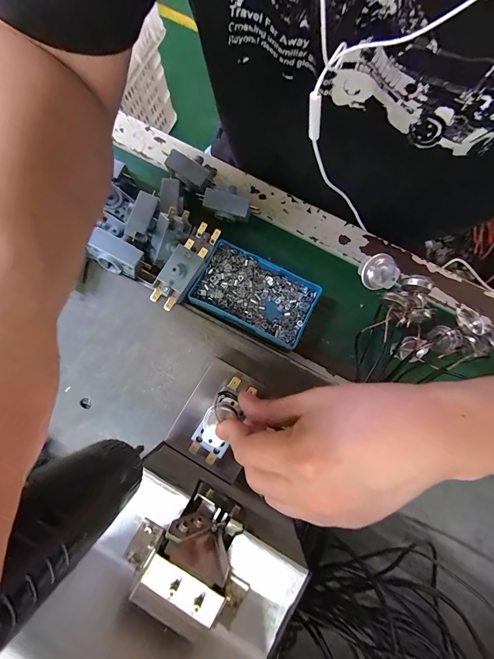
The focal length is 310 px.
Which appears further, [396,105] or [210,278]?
[210,278]

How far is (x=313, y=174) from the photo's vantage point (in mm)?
341

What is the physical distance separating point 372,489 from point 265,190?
0.988 ft

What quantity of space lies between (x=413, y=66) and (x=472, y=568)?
0.375 m

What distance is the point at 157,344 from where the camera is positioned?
286 millimetres

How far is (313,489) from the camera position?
162 mm

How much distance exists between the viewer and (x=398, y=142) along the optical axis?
0.292 meters

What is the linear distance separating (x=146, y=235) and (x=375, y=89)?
0.221 metres

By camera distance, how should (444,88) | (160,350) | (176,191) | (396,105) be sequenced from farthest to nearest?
1. (176,191)
2. (160,350)
3. (396,105)
4. (444,88)

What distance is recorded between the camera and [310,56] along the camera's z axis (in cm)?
22.0

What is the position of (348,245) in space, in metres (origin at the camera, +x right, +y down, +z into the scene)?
(0.109, -0.090, 0.331)

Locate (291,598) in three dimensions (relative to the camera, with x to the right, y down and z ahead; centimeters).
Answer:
(2.6, 16.0, 18.5)

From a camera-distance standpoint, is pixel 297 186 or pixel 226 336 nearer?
pixel 226 336

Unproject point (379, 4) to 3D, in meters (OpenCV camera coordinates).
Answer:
(0.076, -0.187, 0.178)

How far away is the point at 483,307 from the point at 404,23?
26.2 cm

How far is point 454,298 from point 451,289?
0.010 metres

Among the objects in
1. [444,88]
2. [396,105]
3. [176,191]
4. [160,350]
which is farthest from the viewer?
[176,191]

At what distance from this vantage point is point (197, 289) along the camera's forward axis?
0.307 m

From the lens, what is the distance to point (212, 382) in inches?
10.31

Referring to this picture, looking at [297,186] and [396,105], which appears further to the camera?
[297,186]

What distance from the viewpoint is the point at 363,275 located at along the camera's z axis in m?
0.249

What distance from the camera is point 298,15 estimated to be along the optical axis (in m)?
0.195

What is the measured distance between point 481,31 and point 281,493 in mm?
269
